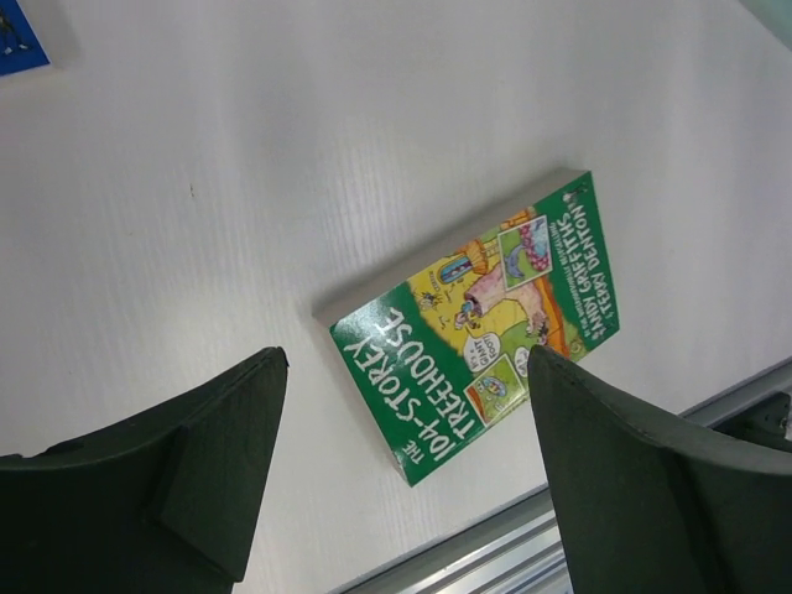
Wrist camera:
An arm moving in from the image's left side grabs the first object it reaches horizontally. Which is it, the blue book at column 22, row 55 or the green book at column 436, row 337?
the blue book
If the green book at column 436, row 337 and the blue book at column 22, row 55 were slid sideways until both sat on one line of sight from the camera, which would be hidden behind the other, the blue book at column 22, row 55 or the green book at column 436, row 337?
the green book
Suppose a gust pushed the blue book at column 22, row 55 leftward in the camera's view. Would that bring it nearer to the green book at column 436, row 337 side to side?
no
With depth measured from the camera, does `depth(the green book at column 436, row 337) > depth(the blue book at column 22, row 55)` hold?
yes
